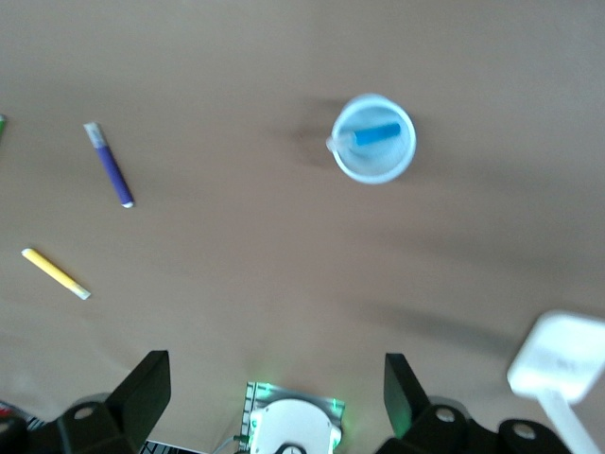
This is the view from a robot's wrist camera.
Depth of the spot at [108, 204] from the viewer (millimeters)? Just the number.
589
How much distance separates the camera from the spot at [471, 223] (millimeters)? Just the number.
524
depth of the spot at [317, 58]
[millimeters] Just the number.
460
Give me the depth of the spot at [498, 18]. [millimeters] Just the number.
417
How distant is the spot at [378, 401] from the spot at [233, 125] (millimeters)? Just the number.
561
